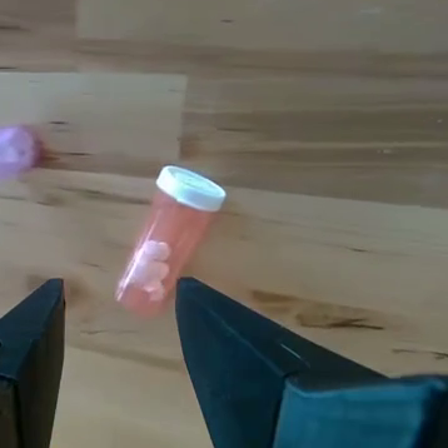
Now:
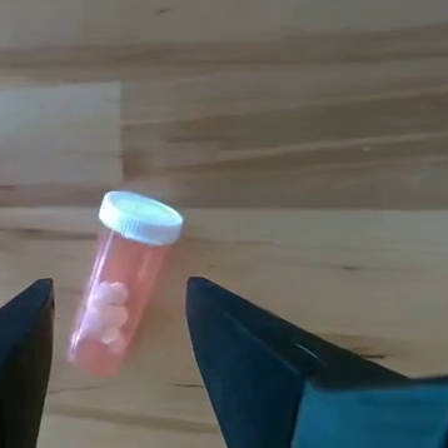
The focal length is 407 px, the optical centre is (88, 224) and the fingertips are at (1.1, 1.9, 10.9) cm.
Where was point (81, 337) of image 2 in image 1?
[129, 282]
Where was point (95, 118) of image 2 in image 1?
[161, 104]
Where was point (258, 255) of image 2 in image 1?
[284, 232]
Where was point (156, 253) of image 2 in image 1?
[199, 222]
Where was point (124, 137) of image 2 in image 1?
[184, 122]
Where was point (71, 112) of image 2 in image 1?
[142, 97]
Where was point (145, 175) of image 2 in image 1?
[197, 156]
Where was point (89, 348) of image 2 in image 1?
[133, 294]
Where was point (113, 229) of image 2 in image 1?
[165, 197]
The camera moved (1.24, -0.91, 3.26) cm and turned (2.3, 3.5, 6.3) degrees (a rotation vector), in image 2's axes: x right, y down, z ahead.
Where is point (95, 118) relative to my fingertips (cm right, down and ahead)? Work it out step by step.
Match in image 1: (161, 104)
Lens distortion: small
Without the rotation = (161, 104) rotated by (-2.3, -3.5, -6.3) degrees = (123, 117)
Parallax in x = 123 - 95 = 28 px
Pixels from centre = 123 - 88 = 35 px
Depth = (focal length × move right - pixels from centre × move ahead) / parallax = (407 × 1.24 - 35 × 3.26) / 28 = (504.68 - 114.1) / 28 = 390.58 / 28 = 13.9 cm
Right of the camera = (x - centre x) × depth / focal length = (95 - 88) × 13.9 / 407 = 0.2 cm
Down from the camera = (y - centre y) × depth / focal length = (118 - 224) × 13.9 / 407 = -3.6 cm
From the fingertips = (right, down, depth) - fingertips = (0.2, -3.6, 13.9) - (1.1, 1.9, 10.9) = (-0.9, -5.5, 3.0) cm
Between the fingers? no
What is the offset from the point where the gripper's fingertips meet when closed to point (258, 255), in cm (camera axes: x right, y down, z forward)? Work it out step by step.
Match in image 1: (284, 232)
Lens distortion: small
Without the rotation = (284, 232) rotated by (-2.3, -3.5, -6.3) degrees = (255, 228)
Parallax in y = 228 - 255 = -27 px
Pixels from centre = 228 - 224 = 4 px
Depth = (focal length × move down - pixels from centre × move ahead) / parallax = (407 × (-0.91) - 4 × 3.26) / (-27) = (-370.37 - 13.04) / (-27) = -383.41 / (-27) = 14.2 cm
Right of the camera = (x - centre x) × depth / focal length = (258 - 88) × 14.2 / 407 = 5.9 cm
Down from the camera = (y - centre y) × depth / focal length = (255 - 224) × 14.2 / 407 = 1.1 cm
From the fingertips = (right, down, depth) - fingertips = (5.9, 1.1, 14.2) - (1.1, 1.9, 10.9) = (4.8, -0.8, 3.3) cm
Between the fingers? no
